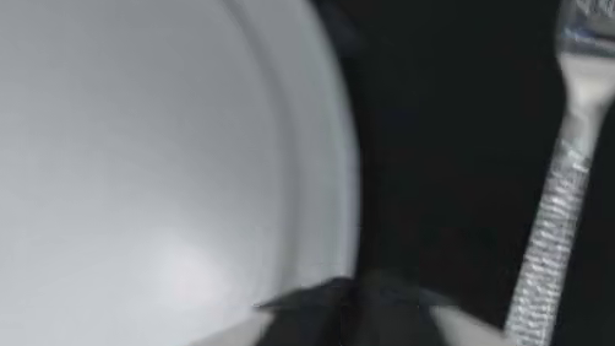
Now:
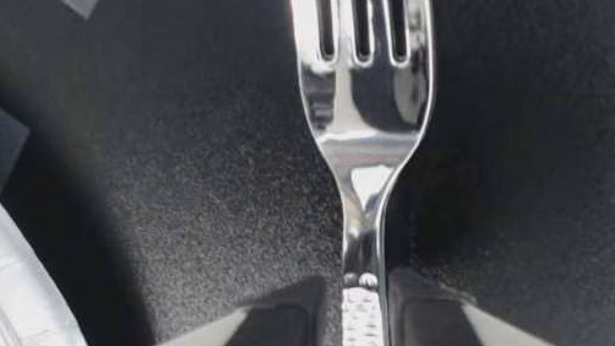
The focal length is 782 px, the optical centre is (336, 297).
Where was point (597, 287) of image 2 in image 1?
out of view
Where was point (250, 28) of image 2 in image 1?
out of view
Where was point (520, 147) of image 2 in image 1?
out of view
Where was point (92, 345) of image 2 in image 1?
[362, 190]
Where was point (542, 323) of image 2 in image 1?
out of view
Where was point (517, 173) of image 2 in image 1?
out of view
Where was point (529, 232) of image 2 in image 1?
out of view
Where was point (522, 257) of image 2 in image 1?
out of view
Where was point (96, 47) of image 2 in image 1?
out of view
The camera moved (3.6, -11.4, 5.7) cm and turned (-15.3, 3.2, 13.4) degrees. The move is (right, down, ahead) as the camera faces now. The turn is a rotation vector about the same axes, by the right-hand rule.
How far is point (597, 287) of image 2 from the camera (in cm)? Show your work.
In image 1: out of view, so can't triangulate
Depth ≈ 15.4 cm
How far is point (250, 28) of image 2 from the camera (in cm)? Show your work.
In image 1: out of view, so can't triangulate
Depth ≈ 14.3 cm
